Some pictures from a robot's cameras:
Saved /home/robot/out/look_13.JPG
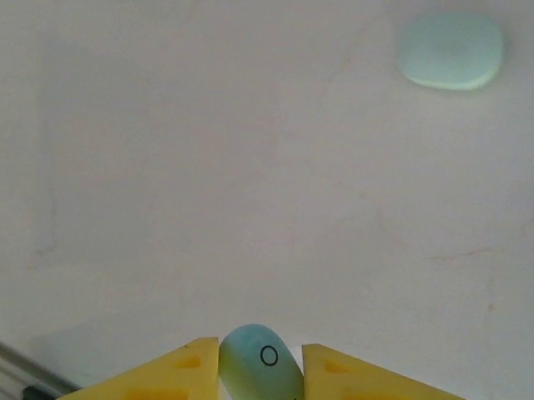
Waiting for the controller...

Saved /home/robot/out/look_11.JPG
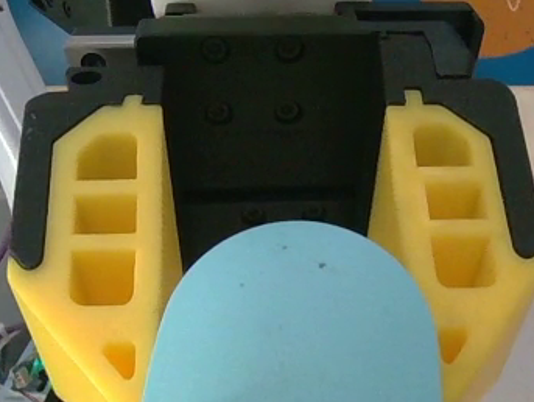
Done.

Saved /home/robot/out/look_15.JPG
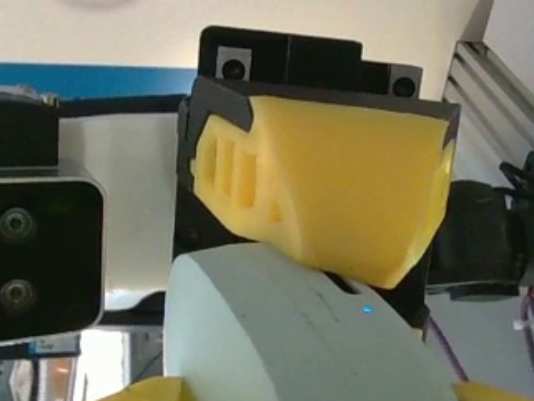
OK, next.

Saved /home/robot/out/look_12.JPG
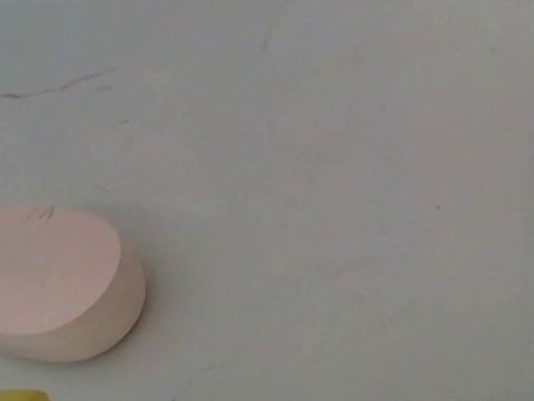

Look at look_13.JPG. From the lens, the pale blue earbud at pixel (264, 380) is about 8.5 centimeters away.
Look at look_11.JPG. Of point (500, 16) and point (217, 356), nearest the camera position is point (217, 356).
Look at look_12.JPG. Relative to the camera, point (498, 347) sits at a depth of 16.0 centimeters.
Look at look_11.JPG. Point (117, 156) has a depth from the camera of 11.6 centimeters.
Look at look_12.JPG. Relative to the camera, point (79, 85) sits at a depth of 27.4 centimeters.
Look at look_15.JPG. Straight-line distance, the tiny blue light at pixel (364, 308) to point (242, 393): 2.0 centimeters.
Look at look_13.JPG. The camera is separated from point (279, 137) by 33.4 centimeters.
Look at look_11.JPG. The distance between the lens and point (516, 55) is 65.9 centimeters.
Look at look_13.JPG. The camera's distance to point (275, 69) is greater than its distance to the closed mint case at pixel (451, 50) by 8.1 centimeters.
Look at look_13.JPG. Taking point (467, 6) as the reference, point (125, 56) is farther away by 16.3 centimeters.
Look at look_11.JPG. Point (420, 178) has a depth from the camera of 10.7 centimeters.
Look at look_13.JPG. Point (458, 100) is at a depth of 26.7 centimeters.
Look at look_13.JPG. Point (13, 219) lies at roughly 54.3 centimeters from the camera.
